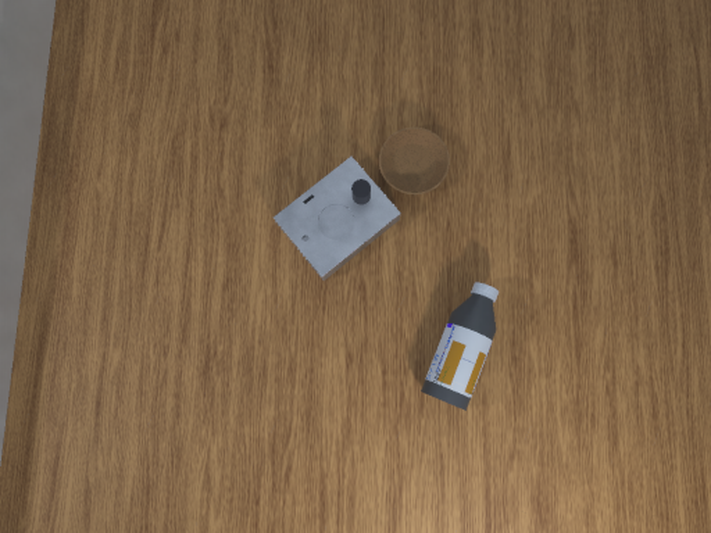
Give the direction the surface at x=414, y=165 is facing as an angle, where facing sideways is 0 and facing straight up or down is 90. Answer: 90 degrees
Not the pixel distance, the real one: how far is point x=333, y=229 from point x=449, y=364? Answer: 208 mm
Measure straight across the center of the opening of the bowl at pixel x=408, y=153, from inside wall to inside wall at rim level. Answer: 83 mm
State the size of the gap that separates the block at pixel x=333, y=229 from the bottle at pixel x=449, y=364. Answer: 120 mm
